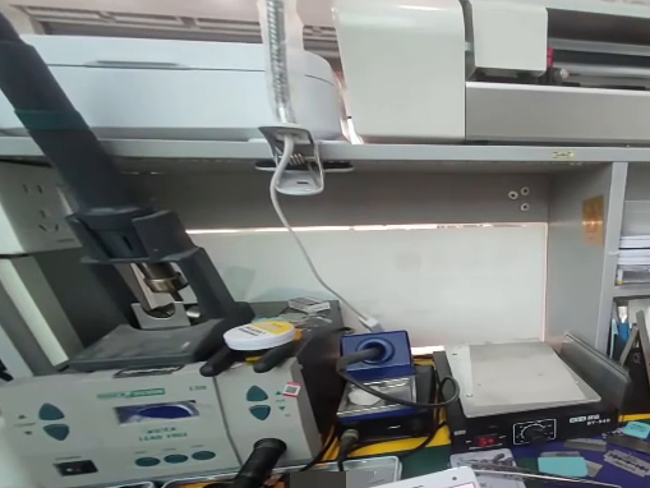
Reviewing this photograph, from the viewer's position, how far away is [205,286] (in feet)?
1.36

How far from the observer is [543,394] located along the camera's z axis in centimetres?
31.4

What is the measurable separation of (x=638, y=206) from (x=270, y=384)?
0.40 metres

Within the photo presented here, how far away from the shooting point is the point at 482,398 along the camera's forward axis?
33.1 centimetres

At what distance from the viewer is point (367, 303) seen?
578 millimetres

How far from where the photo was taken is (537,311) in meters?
0.54

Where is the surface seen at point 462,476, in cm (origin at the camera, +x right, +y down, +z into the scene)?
(6.5, 16.8, 19.1)

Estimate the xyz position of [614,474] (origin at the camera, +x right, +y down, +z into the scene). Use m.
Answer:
(0.210, 0.237, 0.230)

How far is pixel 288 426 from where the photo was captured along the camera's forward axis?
33.5cm

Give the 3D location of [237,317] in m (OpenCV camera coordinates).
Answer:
(-0.074, 0.090, 0.422)

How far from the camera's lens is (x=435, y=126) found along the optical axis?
0.35 m

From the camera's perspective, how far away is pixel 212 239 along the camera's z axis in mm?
610

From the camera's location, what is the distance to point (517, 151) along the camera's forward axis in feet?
1.15
